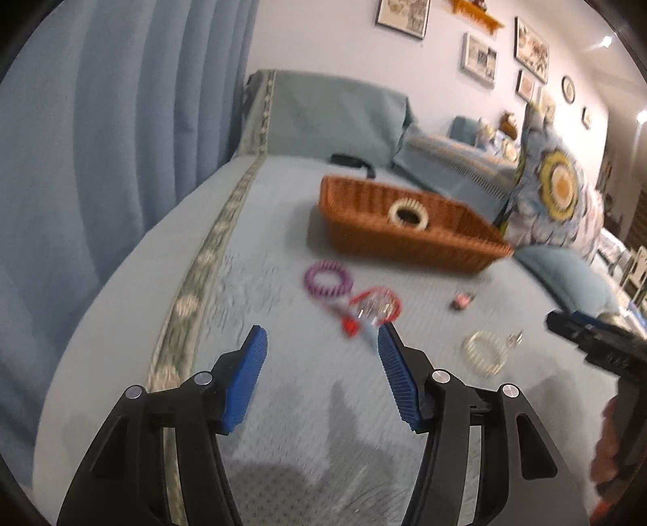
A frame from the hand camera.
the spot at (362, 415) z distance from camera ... 14.9 centimetres
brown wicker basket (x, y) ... (409, 239)
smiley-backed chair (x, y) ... not visible
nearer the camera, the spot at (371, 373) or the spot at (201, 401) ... the spot at (201, 401)
